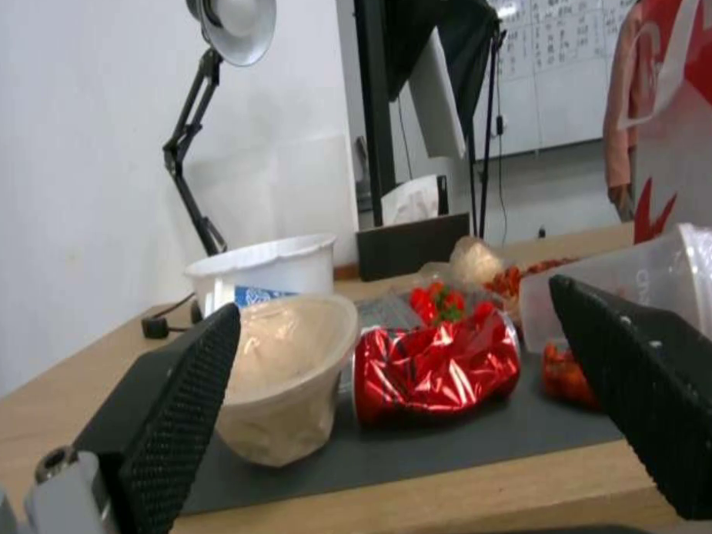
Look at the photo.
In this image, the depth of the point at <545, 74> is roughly 2483 mm.
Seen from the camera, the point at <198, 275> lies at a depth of 480 mm.
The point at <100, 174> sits 828 mm from the camera.
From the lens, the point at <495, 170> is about 2883 mm away.
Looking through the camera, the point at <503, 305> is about 400 mm away.
